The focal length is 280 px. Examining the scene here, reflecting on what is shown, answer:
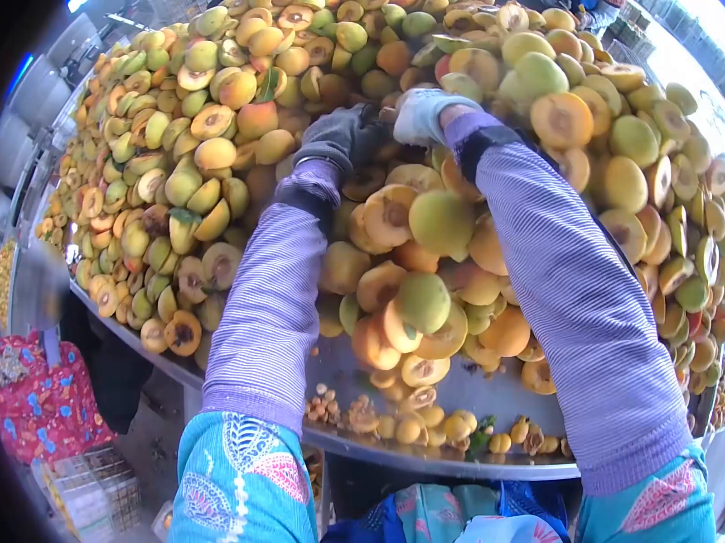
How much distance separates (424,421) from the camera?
315mm

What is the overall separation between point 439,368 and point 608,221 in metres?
0.26

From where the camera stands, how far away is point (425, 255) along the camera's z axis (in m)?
0.29

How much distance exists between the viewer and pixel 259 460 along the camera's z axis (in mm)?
121

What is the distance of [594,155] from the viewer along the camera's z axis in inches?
8.23

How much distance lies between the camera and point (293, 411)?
161 millimetres

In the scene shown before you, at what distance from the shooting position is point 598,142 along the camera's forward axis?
0.684ft

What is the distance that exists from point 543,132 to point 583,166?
0.182ft

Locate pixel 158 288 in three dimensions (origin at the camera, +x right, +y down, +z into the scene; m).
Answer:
(-0.339, 0.024, 0.367)

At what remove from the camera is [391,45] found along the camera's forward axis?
0.36 meters

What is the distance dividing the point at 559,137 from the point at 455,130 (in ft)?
0.38

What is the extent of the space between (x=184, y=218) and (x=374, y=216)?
0.938 ft

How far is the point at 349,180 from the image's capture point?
36.2 centimetres

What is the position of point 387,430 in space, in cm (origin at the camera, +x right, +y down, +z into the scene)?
(2.7, 20.4, 31.5)

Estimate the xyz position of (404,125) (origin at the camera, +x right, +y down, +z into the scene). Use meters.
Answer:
(0.043, -0.161, 0.274)

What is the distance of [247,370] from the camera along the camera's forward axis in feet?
0.54
